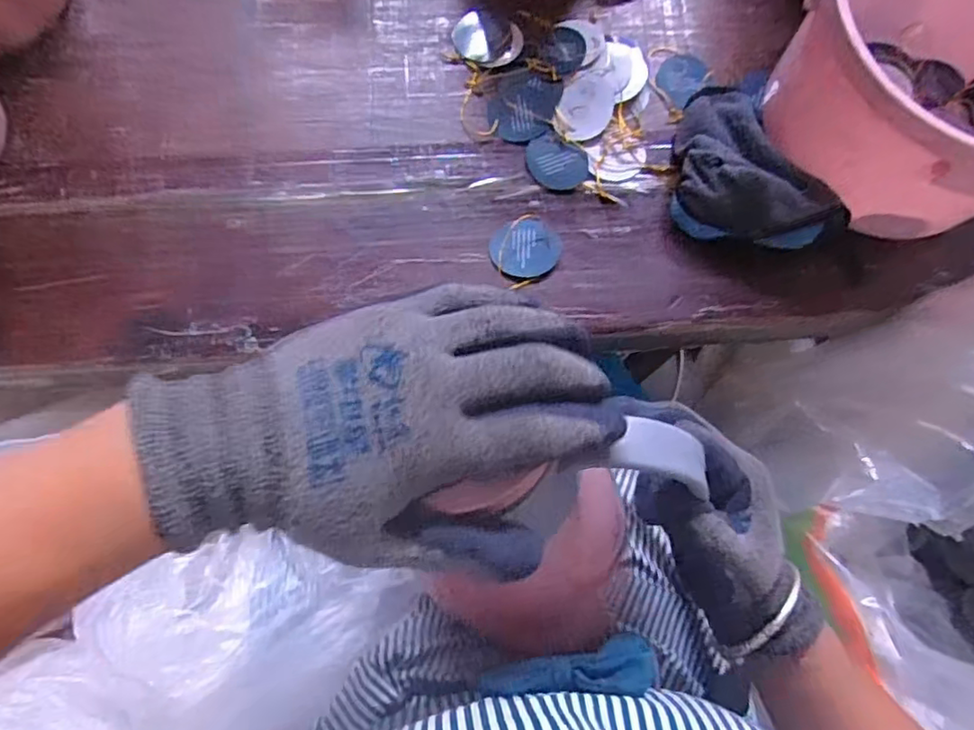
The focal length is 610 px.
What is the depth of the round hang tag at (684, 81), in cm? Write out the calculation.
Endpoints: (699, 58), (664, 94)
True size ~ 4.3 cm
Size in pixels = sqrt((699 - 664)**2 + (94 - 58)**2) = 50 px
Depth = focal length * true size / size in pixels = 610 * 4.3 / 50 = 52.5 cm
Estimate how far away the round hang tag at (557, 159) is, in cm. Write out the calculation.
Endpoints: (524, 163), (588, 163)
True size ~ 5.2 cm
Size in pixels = 588 - 524 = 64 px
Depth = focal length * true size / size in pixels = 610 * 5.2 / 64 = 49.6 cm
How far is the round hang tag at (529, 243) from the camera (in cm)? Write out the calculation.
Endpoints: (488, 247), (561, 247)
True size ~ 5.7 cm
Size in pixels = 561 - 488 = 73 px
Depth = focal length * true size / size in pixels = 610 * 5.7 / 73 = 47.6 cm
